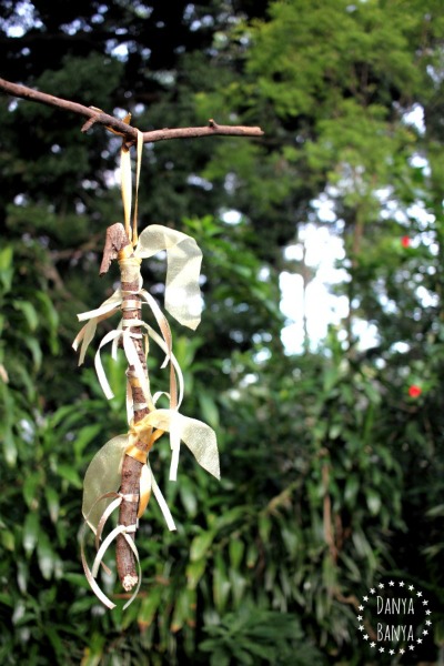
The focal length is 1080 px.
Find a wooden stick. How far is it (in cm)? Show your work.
Pixel: (137, 395)
Edges: (120, 225), (130, 588)
Size in the image = sqrt((130 - 120)^2 + (588 - 225)^2) = 363 px
True size: about 27.0 cm
Distance from the camera = focal length * true size / size in the image = 1080 * 27.0 / 363 = 80.3 cm
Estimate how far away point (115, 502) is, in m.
0.806
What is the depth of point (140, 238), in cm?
85.8
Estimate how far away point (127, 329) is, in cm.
82.1
